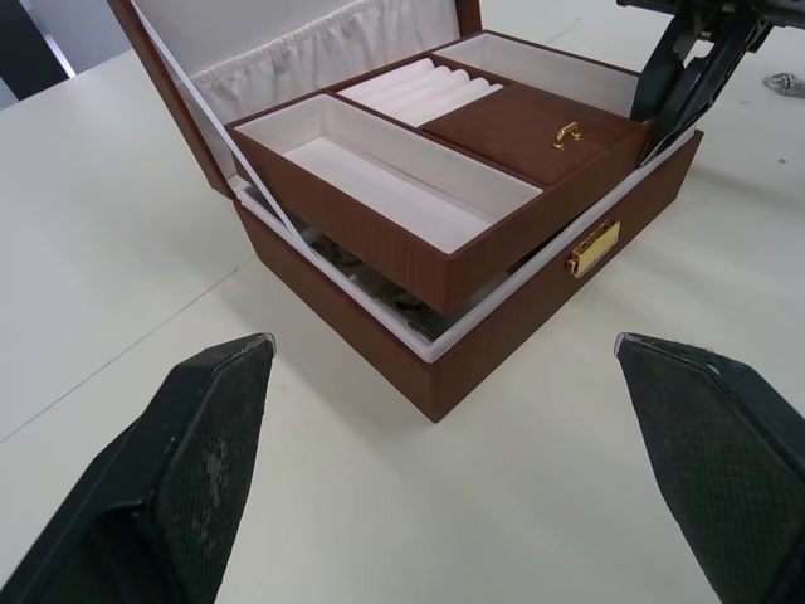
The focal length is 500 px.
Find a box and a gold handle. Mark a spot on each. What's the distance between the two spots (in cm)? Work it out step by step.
Box: pixel (437, 194), depth ≈ 23.9 cm
Gold handle: pixel (601, 239), depth ≈ 25.0 cm
Gap in the image plane ≈ 8.6 cm
Depth gap = 25.0 − 23.9 = 1.1 cm
Straight-line distance = √(gap in the image plane² + depth gap²) = √(8.6² + 1.1²) = 8.7 cm
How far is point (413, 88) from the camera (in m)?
0.30
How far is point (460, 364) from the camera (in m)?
0.23
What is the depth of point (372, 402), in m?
0.26
